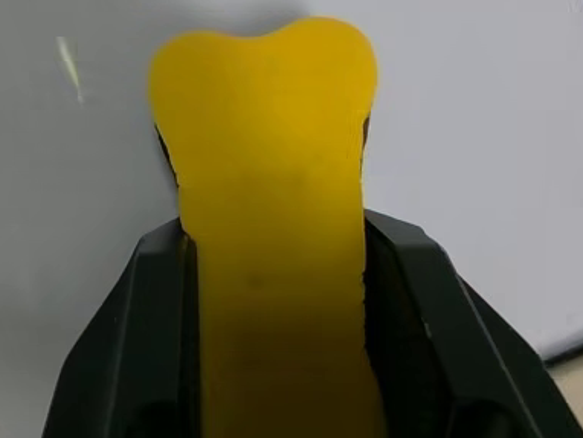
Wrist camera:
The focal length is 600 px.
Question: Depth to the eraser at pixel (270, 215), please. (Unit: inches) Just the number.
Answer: 3.3

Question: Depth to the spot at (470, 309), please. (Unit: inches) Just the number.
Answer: 2.8

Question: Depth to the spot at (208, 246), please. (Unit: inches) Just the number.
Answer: 3.3

